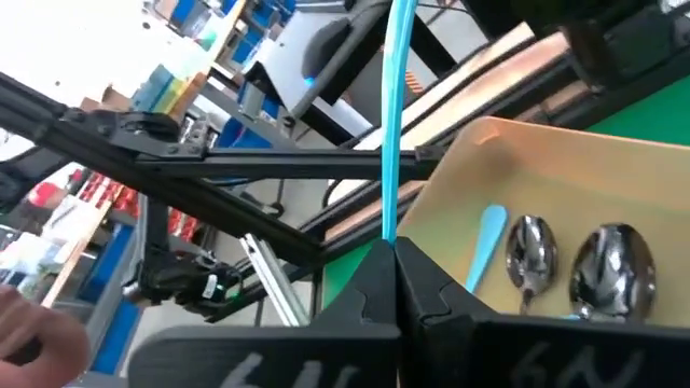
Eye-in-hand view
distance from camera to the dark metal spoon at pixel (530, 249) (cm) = 23.2
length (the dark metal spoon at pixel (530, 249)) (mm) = 56
